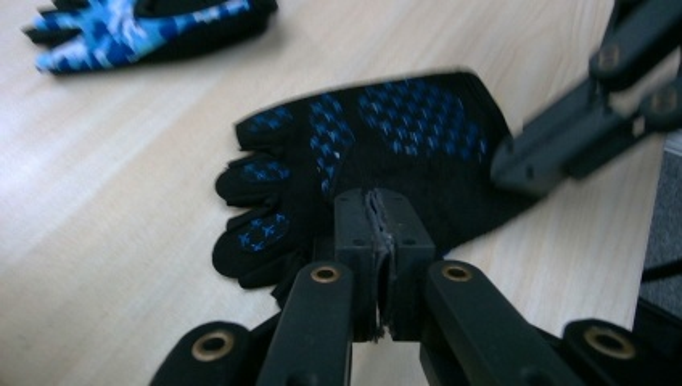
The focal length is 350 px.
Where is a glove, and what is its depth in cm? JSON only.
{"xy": [100, 34], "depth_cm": 16.5}
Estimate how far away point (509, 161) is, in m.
0.117
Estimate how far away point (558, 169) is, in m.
0.109
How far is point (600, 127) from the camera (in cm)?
10.0
